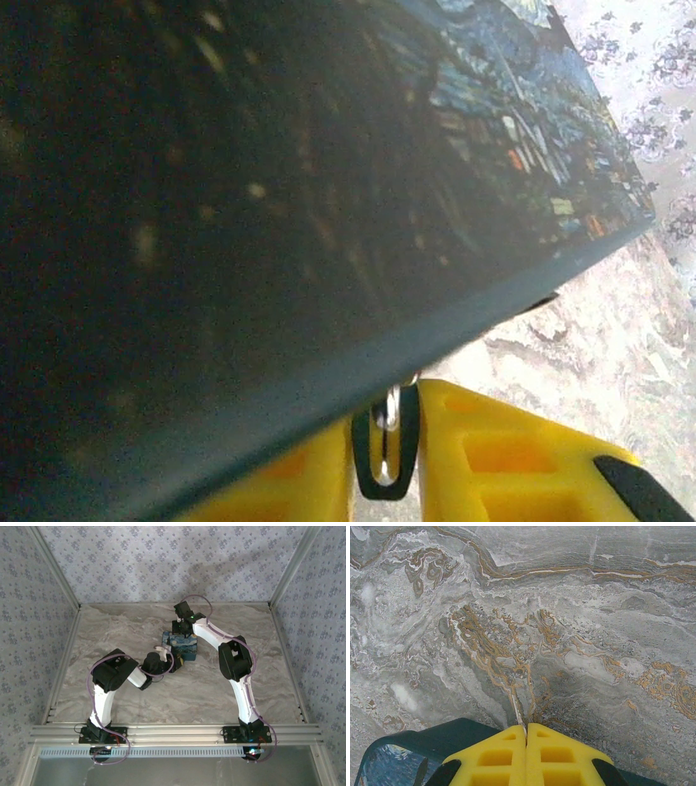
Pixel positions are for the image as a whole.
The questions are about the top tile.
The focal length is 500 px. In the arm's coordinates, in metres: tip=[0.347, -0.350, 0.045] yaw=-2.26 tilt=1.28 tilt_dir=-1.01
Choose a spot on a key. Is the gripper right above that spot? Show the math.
Key: pixel (386, 456)
Going straight down, the gripper lands at: (290, 436)
Error right in the picture: about -0.005 m, after correcting for the viewing angle (in raw pixels, the point is right of the landing spot)
Error up in the picture: about -0.010 m
Picture right, in the arm's axes = (cos(yaw), sin(yaw)) = (cos(-2.26), sin(-2.26)) = (-0.636, -0.772)
Picture up, in the arm's axes = (-sin(yaw), cos(yaw)) = (0.772, -0.636)
Move = error right * picture right + error up * picture up = -0.005 * (-0.636, -0.772) + (-0.010) * (0.772, -0.636) = (-0.005, 0.010) m
Target = tip + move = (0.347, -0.350) + (-0.005, 0.010) = (0.342, -0.340) m
Distance to move = sqrt((-0.005)^2 + 0.010^2) = 0.011 m
Lined up (within 0.02 m)? 0.011 < 0.02, so yes
